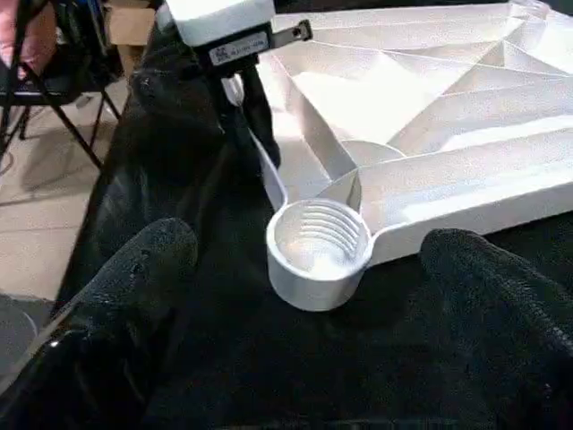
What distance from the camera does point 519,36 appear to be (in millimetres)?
429

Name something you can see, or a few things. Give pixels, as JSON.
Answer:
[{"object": "folding chair", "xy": [44, 81]}, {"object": "socket", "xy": [315, 245]}]
